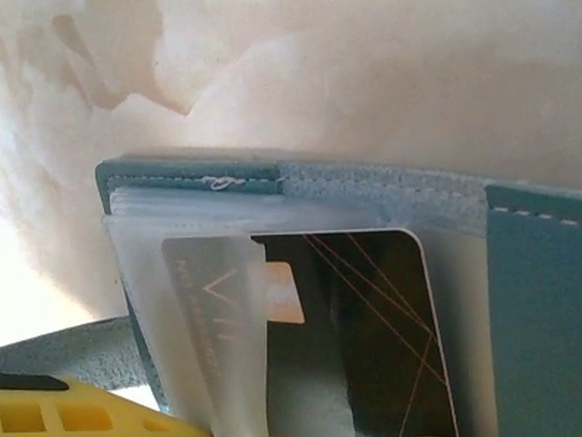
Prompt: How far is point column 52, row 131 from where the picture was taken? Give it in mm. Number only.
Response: 156

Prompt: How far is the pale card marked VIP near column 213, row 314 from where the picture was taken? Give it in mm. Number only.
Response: 112

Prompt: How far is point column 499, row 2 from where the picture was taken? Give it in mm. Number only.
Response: 69

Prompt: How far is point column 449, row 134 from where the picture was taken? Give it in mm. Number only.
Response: 79

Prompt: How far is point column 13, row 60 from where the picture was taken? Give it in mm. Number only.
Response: 157

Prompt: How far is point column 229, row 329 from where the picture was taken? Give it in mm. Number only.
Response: 110

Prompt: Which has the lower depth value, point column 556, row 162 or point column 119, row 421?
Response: point column 556, row 162

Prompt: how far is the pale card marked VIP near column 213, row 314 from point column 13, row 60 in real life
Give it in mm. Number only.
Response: 93

